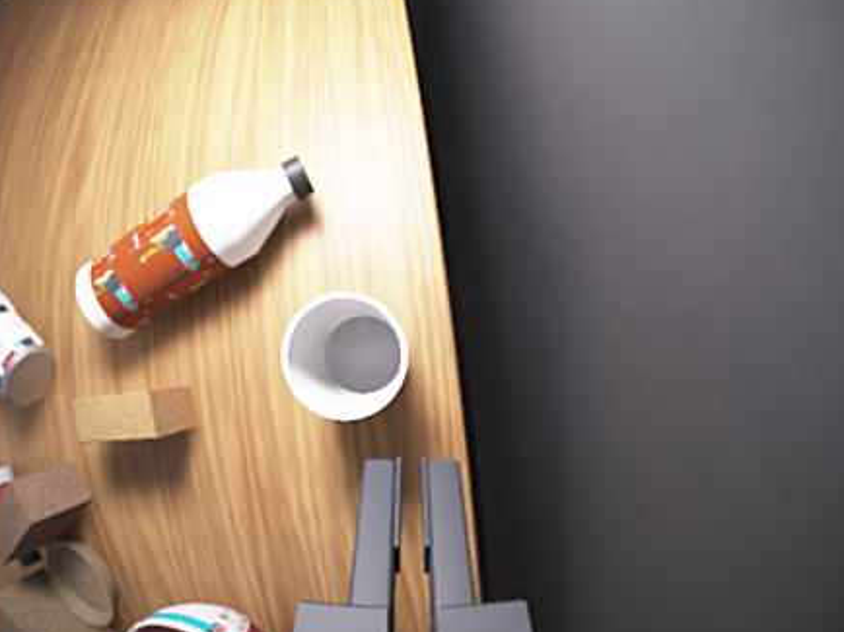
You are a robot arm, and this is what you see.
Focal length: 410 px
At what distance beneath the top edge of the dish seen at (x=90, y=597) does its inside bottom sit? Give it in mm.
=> 18
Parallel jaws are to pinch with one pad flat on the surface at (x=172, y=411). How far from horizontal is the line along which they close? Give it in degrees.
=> 0
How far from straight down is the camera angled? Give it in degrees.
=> 5
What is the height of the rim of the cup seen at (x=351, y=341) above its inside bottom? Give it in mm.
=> 80
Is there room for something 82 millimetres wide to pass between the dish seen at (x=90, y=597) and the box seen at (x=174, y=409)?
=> yep
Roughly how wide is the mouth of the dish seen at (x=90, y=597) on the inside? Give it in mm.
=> 94
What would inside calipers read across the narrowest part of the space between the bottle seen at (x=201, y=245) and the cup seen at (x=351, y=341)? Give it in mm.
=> 71
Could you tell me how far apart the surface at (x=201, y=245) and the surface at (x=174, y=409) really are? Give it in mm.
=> 117
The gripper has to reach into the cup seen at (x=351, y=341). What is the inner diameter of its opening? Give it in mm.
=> 59
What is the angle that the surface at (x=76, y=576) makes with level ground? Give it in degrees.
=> 1
